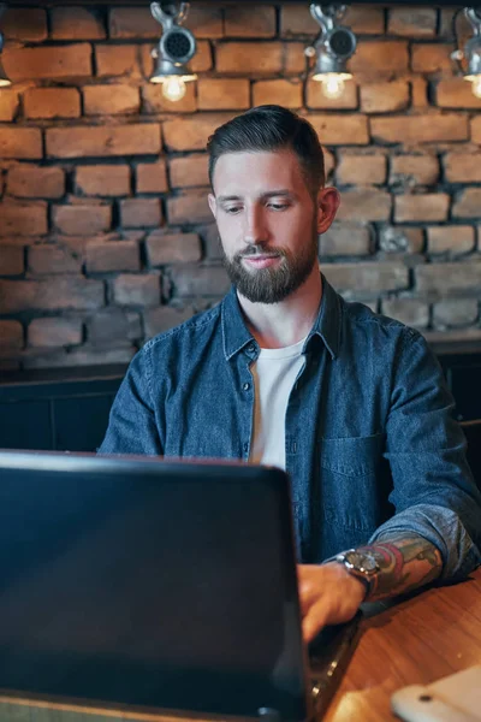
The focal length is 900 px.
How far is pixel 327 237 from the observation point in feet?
9.45

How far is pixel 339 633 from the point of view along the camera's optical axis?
42.5 inches

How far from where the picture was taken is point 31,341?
9.05 feet

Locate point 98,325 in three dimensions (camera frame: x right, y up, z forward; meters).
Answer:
(-0.44, 0.11, 2.79)

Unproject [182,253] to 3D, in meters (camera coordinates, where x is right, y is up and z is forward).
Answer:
(-0.18, 0.33, 2.79)

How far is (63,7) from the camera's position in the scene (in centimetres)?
265

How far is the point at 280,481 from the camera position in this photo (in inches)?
28.9

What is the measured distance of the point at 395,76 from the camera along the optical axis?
2873 mm

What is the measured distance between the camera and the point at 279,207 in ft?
5.10

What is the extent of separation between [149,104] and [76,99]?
0.22 m

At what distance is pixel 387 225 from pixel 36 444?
1.32 metres

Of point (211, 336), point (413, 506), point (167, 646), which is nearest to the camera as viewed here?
point (167, 646)

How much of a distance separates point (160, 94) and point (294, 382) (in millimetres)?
1466

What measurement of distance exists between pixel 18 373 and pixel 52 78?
0.88 meters

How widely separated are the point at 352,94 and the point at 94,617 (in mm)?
2339

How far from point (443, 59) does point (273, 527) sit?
2501 mm

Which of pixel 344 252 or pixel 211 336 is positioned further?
pixel 344 252

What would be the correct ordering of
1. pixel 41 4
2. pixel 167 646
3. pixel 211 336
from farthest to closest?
1. pixel 41 4
2. pixel 211 336
3. pixel 167 646

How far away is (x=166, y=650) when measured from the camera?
2.64ft

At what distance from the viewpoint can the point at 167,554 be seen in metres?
0.77

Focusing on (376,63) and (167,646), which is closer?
(167,646)

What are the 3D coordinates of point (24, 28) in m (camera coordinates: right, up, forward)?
(-0.63, 0.97, 2.62)

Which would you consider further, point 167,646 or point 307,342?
point 307,342
